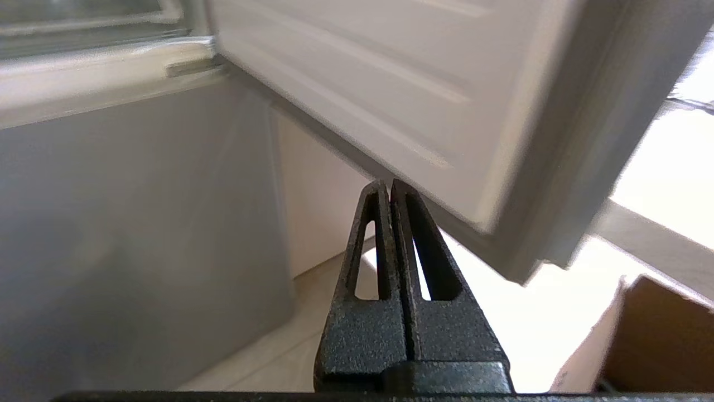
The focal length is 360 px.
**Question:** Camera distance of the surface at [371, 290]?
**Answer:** I'd say 46.7 inches.

